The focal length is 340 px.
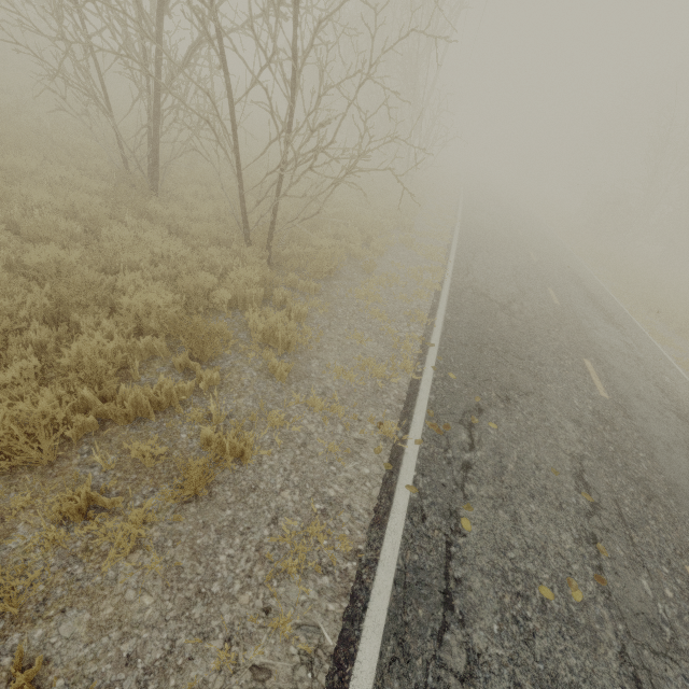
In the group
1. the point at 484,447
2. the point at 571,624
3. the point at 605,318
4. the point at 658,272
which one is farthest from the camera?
the point at 658,272

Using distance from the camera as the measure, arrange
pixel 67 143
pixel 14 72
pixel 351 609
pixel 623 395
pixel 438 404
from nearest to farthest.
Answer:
pixel 351 609 → pixel 438 404 → pixel 623 395 → pixel 67 143 → pixel 14 72

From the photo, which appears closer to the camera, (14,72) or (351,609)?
(351,609)

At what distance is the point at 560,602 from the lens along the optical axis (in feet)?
11.3

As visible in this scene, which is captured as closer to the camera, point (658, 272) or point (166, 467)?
point (166, 467)

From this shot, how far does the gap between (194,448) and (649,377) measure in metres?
10.6

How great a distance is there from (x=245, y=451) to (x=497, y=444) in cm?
359

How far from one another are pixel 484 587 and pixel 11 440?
15.3ft

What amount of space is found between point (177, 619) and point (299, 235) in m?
8.24

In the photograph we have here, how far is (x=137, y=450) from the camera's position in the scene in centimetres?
346

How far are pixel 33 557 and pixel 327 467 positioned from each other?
2.67 metres

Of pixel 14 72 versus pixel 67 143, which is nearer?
pixel 67 143

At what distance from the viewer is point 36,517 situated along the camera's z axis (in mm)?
2938

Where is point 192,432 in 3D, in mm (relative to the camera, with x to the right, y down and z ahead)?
(-1768, 1018, 3998)

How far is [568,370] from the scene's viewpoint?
298 inches

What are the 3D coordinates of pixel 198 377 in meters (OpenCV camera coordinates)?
(-1.92, 0.43, 4.54)

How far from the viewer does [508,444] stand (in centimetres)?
512

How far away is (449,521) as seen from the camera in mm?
3852

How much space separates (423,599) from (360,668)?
2.62 ft

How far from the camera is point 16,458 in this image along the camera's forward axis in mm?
3025

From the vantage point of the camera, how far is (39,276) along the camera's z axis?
5.60 metres
